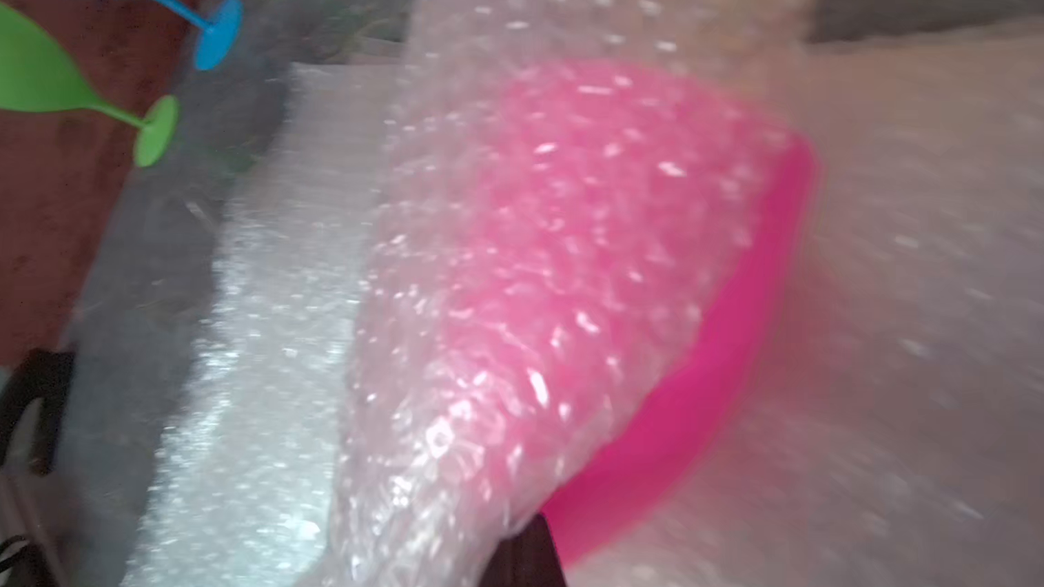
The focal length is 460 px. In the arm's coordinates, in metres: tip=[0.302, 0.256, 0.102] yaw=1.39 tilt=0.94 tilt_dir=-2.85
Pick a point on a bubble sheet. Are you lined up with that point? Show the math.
Bubble sheet: at (233, 524)
Spot straight below the gripper: (626, 518)
Error right in the image ≈ -0.186 m
Error up in the image ≈ -0.013 m
Image right, in the arm's axes = (cos(yaw), sin(yaw)) = (cos(1.39), sin(1.39)) = (0.180, 0.984)
Image up, in the arm's axes = (-sin(yaw), cos(yaw)) = (-0.984, 0.180)
Move = error right × image right + error up × image up = -0.186 × (0.180, 0.984) + (-0.013) × (-0.984, 0.180) = (-0.021, -0.185) m
New position = tip + move = (0.302, 0.256) + (-0.021, -0.185) = (0.281, 0.071) m
Length of the move = √((-0.021)² + (-0.185)²) = 0.186 m
Lined up (within 0.02 m)? 0.186 ≥ 0.02, so no
